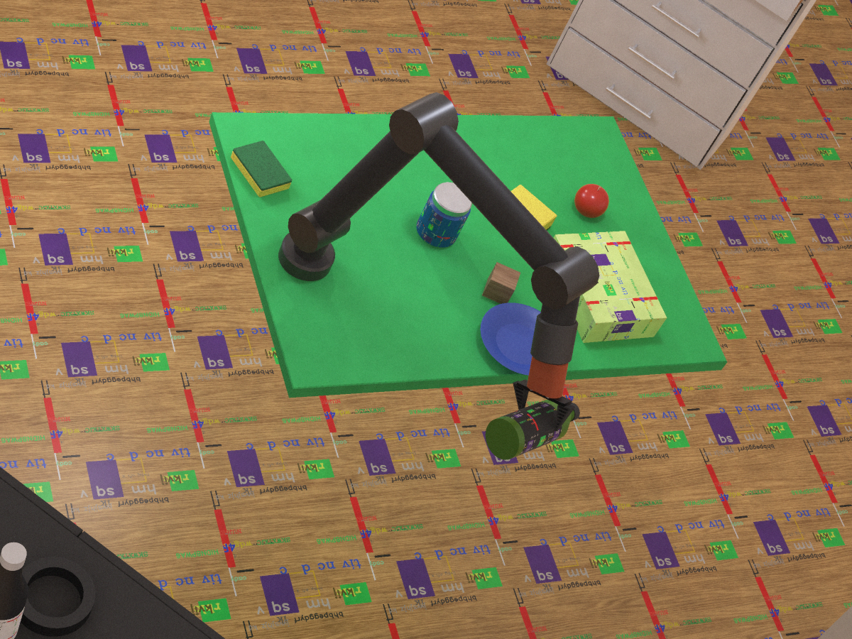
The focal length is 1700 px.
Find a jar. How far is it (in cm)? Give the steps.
Location: (444, 215)
Opposite edges: (425, 205), (463, 224)
Apparent size = sqrt((463 - 425)^2 + (224 - 205)^2) = 42 px
Real size ≈ 7.8 cm
Distance = focal length * real size / apparent size = 1700 * 7.8 / 42 = 315.7 cm
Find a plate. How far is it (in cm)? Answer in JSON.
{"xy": [510, 334], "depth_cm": 308.1}
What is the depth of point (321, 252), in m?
2.985
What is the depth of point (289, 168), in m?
3.166
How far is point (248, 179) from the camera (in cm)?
310.6
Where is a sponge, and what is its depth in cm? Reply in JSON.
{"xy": [261, 168], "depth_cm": 310.9}
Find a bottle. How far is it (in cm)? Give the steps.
Location: (526, 429)
Opposite edges: (525, 407), (540, 446)
Apparent size = sqrt((540 - 525)^2 + (446 - 407)^2) = 42 px
Real size ≈ 6.6 cm
Distance = focal length * real size / apparent size = 1700 * 6.6 / 42 = 267.1 cm
